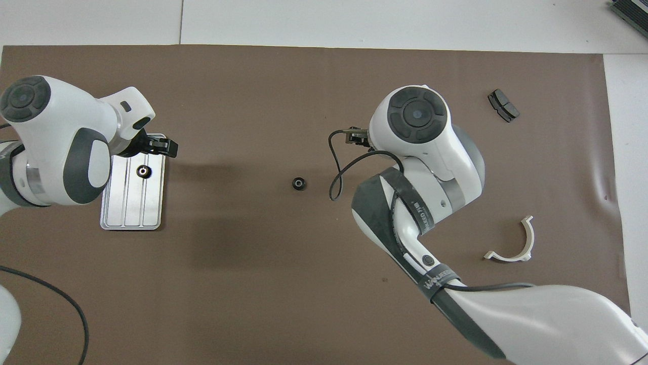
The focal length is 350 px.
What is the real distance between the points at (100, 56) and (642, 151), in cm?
144.0
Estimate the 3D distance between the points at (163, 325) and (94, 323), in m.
0.16
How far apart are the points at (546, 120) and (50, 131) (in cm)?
104.3
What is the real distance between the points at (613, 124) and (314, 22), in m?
0.83
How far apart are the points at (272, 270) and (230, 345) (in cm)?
19.7
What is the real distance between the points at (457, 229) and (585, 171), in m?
0.37
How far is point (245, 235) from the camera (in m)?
0.86
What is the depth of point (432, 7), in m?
0.96
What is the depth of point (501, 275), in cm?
85.3
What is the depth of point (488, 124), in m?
0.90
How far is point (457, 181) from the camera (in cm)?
43.6
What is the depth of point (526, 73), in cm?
92.7
